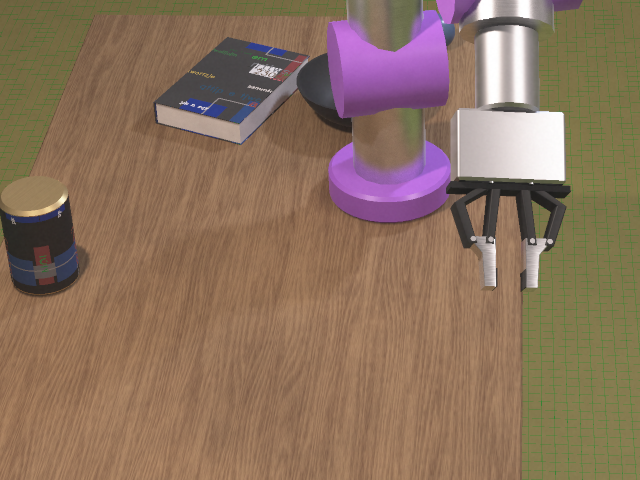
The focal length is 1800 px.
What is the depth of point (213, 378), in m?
1.80
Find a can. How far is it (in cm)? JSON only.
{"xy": [39, 235], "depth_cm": 187.8}
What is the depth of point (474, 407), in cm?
175.0
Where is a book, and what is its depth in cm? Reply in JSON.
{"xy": [231, 91], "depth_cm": 220.0}
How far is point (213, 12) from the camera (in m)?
3.90
